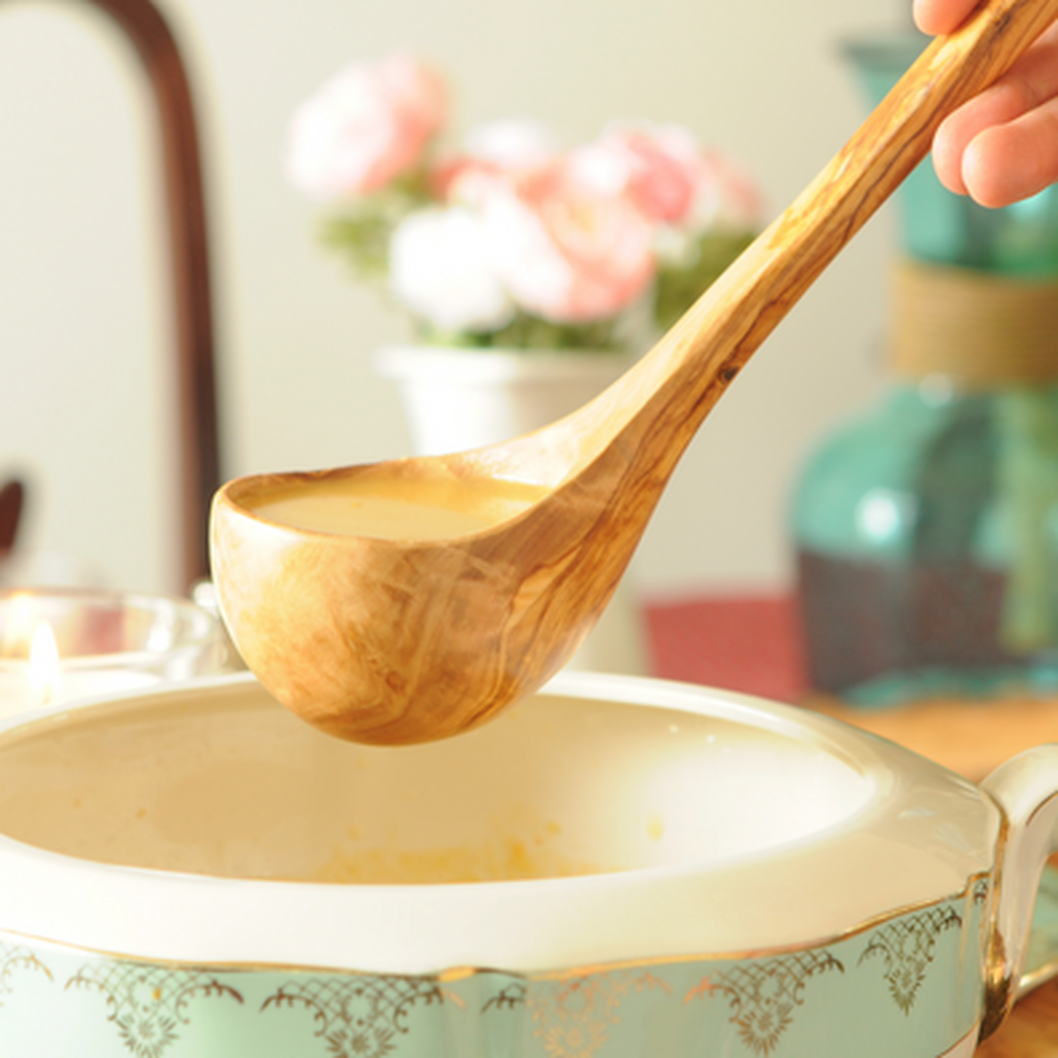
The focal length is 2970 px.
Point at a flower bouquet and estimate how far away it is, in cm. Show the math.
Position in the image: (516, 217)
Endpoints: (287, 164), (730, 260)
Apparent span = sqrt((730 - 287)**2 + (260 - 164)**2) = 453 px
Real span ~ 19.2 cm
Distance = focal length * real span / apparent span = 2970 * 19.2 / 453 = 125.9 cm
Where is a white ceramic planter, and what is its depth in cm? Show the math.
Position in the image: (511, 412)
Endpoints: (458, 348), (650, 671)
Apparent span = sqrt((650 - 458)**2 + (671 - 348)**2) = 376 px
Real span ~ 15.3 cm
Distance = focal length * real span / apparent span = 2970 * 15.3 / 376 = 120.9 cm
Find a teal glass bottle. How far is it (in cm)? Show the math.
Position in the image: (984, 474)
Endpoints: (915, 41), (995, 687)
Apparent span = sqrt((995 - 915)**2 + (687 - 41)**2) = 651 px
Real span ~ 29.5 cm
Distance = focal length * real span / apparent span = 2970 * 29.5 / 651 = 134.6 cm
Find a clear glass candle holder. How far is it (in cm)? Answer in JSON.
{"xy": [12, 658], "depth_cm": 86.2}
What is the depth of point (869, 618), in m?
1.355
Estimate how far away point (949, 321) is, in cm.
134.7
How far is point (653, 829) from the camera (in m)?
0.793
